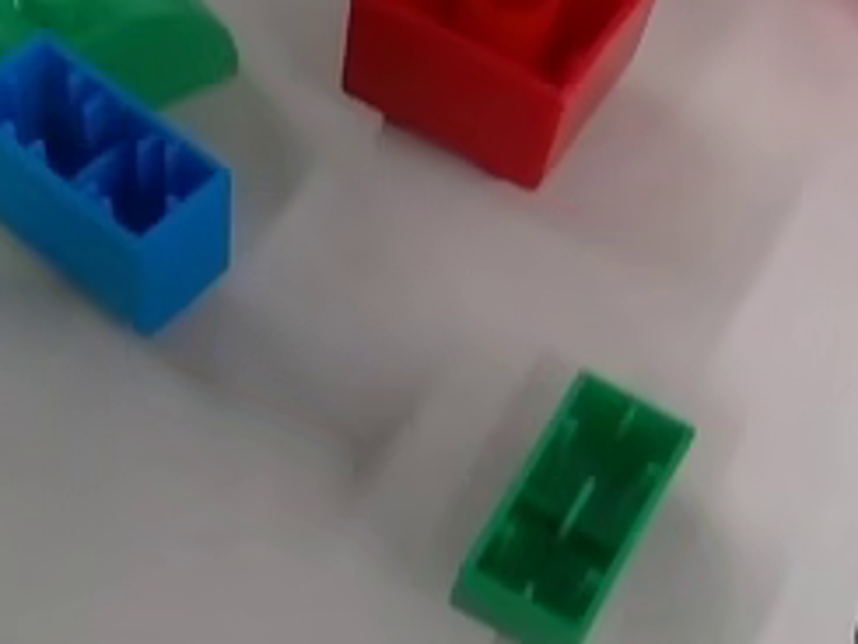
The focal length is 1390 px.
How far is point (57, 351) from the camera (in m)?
0.182
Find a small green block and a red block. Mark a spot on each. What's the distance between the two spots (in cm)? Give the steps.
Small green block: at (551, 551), depth ≈ 15.8 cm
Red block: at (499, 22), depth ≈ 17.7 cm
Gap in the image plane ≈ 6.8 cm
Depth gap = 17.7 - 15.8 = 1.9 cm
Straight-line distance = sqrt(gap in the image plane^2 + depth gap^2) = sqrt(6.8^2 + 1.9^2) = 7.1 cm
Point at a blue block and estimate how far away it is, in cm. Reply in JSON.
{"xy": [78, 166], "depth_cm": 17.4}
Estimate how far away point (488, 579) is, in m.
0.155
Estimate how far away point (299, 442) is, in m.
0.179
